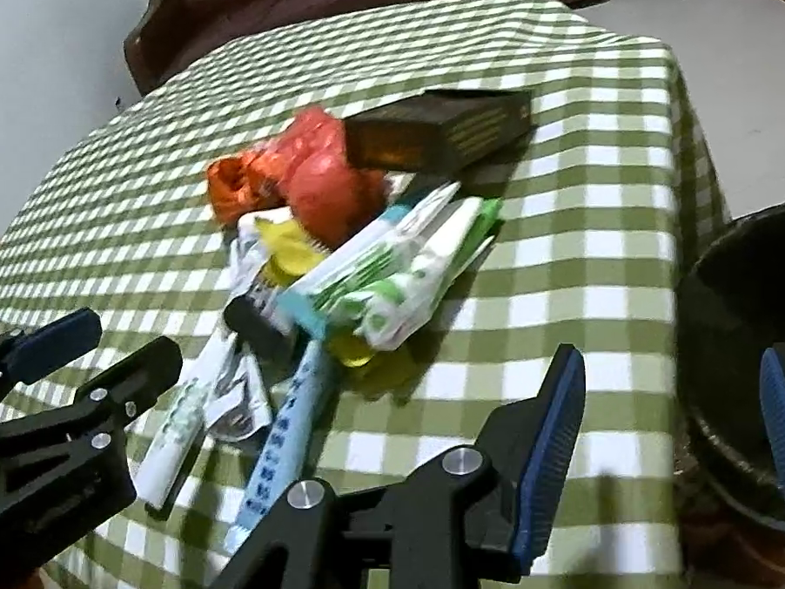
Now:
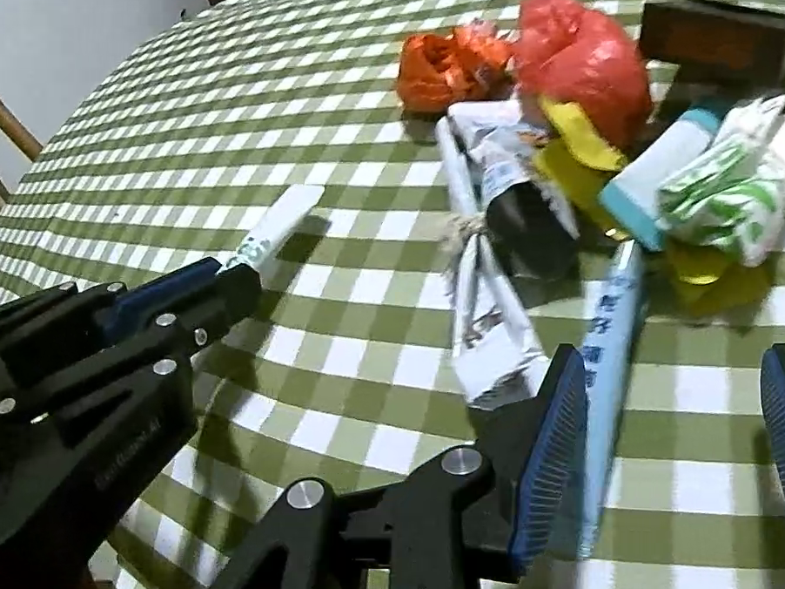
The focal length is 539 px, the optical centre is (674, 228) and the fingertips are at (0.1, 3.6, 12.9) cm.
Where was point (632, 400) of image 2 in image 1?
[319, 458]
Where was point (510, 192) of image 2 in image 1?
[234, 303]
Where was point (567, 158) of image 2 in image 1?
[278, 267]
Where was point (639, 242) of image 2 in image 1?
[314, 334]
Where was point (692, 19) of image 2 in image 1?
[375, 126]
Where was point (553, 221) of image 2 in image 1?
[266, 323]
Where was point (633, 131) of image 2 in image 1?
[352, 231]
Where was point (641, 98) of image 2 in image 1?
[360, 200]
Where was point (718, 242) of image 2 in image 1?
[356, 332]
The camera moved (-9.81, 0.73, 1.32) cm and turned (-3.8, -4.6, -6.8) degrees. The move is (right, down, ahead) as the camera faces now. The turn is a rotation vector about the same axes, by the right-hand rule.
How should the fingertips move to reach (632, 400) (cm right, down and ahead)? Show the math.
Match in image 1: (319, 458)
Lens distortion: too large to triangulate
Estimated depth ≈ 13.1 cm
Right of the camera = (x - centre x) × depth / focal length = (632 - 674) × 13.1 / 539 = -1.0 cm
Down from the camera = (y - centre y) × depth / focal length = (400 - 228) × 13.1 / 539 = 4.2 cm
From the fingertips = (right, down, depth) - fingertips = (-1.0, 4.2, 13.1) - (0.1, 3.6, 12.9) = (-1.1, 0.6, 0.2) cm
Between the fingers? yes
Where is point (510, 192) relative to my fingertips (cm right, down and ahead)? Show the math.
Match in image 1: (234, 303)
Lens distortion: too large to triangulate
Estimated depth ≈ 13.7 cm
Right of the camera = (x - centre x) × depth / focal length = (510 - 674) × 13.7 / 539 = -4.2 cm
Down from the camera = (y - centre y) × depth / focal length = (192 - 228) × 13.7 / 539 = -0.9 cm
From the fingertips = (right, down, depth) - fingertips = (-4.2, -0.9, 13.7) - (0.1, 3.6, 12.9) = (-4.3, -4.5, 0.8) cm
Between the fingers? no
